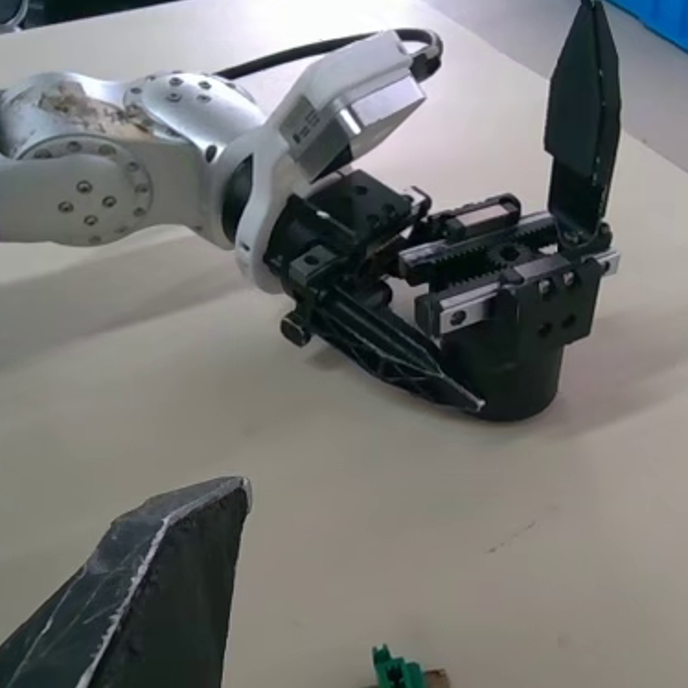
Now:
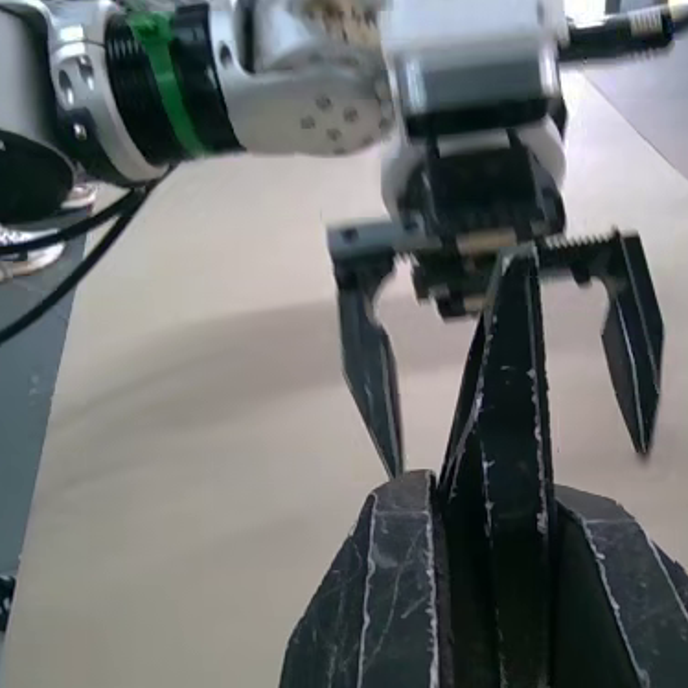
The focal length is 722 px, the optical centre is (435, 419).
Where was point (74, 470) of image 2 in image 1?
out of view
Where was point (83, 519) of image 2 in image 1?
out of view
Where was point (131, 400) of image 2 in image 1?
[16, 348]
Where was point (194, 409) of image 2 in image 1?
[96, 346]
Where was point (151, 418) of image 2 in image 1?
[47, 362]
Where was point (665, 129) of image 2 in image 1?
[518, 44]
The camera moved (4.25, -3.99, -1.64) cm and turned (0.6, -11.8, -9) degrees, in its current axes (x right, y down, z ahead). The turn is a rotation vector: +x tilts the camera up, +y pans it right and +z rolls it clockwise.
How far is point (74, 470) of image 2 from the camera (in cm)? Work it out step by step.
In image 1: out of view, so can't triangulate
Depth by eye ≈ 32.0 cm
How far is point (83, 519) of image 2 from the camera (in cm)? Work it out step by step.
In image 1: out of view, so can't triangulate
Depth by eye ≈ 30.0 cm
